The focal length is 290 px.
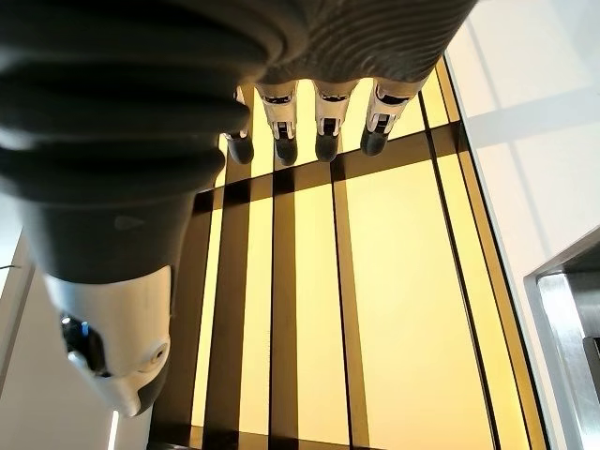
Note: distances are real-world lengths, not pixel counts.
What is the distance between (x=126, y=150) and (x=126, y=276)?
32mm

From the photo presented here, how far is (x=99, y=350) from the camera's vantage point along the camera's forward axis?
0.082 meters

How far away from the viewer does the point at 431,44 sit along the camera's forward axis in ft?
0.263

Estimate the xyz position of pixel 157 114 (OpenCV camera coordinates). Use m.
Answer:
(-0.026, -0.025, 0.061)

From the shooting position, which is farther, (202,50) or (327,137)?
(327,137)

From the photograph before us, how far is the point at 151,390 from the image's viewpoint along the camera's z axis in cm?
9.7

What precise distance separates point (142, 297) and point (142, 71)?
0.054 m

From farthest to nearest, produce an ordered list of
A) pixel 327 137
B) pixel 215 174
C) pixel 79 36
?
pixel 327 137
pixel 215 174
pixel 79 36

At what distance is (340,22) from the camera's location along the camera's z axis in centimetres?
7.1

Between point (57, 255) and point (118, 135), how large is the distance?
3.3cm

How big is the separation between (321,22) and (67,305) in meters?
0.093

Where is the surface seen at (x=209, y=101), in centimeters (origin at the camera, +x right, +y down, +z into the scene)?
(-1.7, -3.0, 6.5)

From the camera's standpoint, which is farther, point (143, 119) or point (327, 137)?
point (327, 137)

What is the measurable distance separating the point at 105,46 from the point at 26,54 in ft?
0.042

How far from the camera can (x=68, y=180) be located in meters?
0.059

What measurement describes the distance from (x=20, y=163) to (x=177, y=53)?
3.7cm

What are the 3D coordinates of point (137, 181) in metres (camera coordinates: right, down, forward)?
(-0.032, -0.012, 0.064)

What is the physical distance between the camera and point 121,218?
67 millimetres

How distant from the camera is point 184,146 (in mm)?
68

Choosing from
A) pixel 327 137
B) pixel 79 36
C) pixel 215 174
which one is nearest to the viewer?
pixel 79 36

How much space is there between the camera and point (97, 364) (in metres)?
0.083

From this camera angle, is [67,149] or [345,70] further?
[345,70]

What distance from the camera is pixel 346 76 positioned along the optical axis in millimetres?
90
